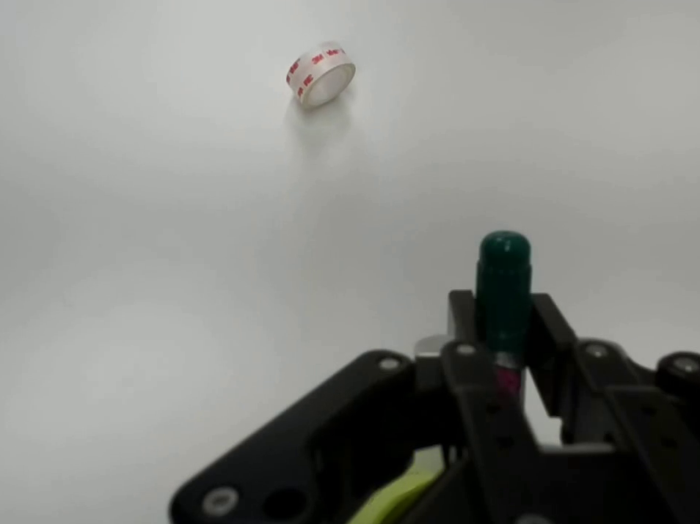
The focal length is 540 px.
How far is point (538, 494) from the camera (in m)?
0.07
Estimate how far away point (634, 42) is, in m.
0.49
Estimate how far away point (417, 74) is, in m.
0.41
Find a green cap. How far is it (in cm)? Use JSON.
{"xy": [502, 273], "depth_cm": 16.1}
